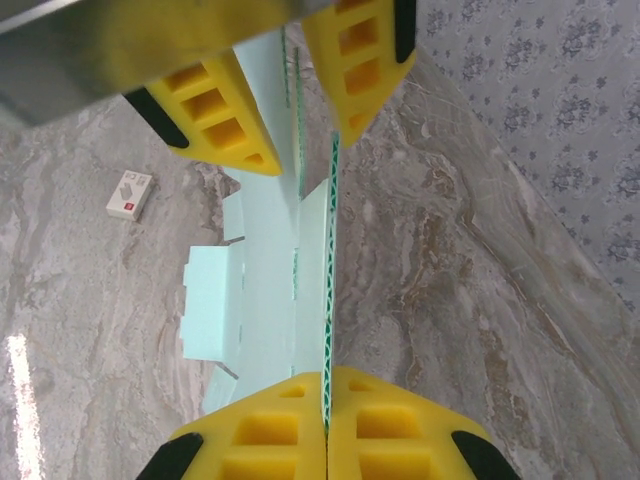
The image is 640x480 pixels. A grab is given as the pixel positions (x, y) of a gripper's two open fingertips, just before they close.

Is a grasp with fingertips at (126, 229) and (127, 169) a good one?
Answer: Yes

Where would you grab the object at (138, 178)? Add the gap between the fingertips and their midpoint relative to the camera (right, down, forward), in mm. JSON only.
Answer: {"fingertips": [[109, 192], [155, 203]], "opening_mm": 53, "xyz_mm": [-213, -48, 439]}

